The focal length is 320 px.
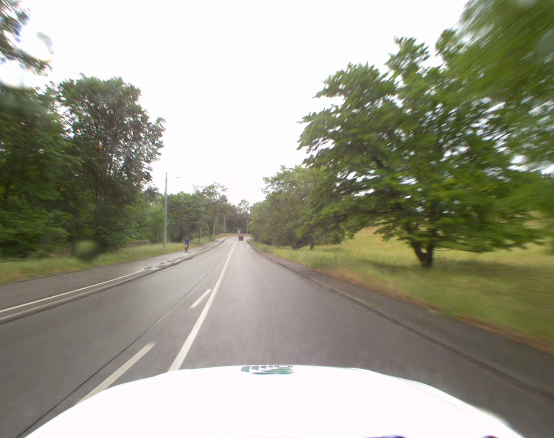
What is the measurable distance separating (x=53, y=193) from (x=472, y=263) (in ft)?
86.4

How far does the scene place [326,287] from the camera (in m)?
10.8

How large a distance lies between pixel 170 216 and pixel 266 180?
2158 centimetres

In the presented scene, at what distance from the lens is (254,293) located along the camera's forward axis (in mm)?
9569

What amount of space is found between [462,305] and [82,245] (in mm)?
26495

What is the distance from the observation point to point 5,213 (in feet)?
51.5

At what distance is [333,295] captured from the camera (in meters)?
9.41

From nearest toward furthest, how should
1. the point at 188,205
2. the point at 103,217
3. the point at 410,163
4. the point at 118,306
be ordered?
the point at 118,306 → the point at 410,163 → the point at 103,217 → the point at 188,205

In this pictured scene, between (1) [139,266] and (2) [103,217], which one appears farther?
(2) [103,217]

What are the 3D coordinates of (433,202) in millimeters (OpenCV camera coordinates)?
(6769, -668, 14375)

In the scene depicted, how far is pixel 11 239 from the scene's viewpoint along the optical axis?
1535 centimetres

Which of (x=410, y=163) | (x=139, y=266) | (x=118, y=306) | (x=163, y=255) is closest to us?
(x=118, y=306)

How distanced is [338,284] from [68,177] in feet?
94.1

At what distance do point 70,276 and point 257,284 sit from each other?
7.79 meters

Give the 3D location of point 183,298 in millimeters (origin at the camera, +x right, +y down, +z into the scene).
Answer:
(-2625, 2210, 8746)

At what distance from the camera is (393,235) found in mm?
21919

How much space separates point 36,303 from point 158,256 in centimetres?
2061

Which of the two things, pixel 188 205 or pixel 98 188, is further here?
pixel 188 205

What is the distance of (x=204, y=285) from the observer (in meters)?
11.7

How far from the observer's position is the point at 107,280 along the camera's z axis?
1216 centimetres

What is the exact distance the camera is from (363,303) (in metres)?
7.70

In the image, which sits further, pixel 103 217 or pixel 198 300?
pixel 103 217

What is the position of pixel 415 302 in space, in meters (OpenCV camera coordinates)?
(3.42, 2.06, 7.97)
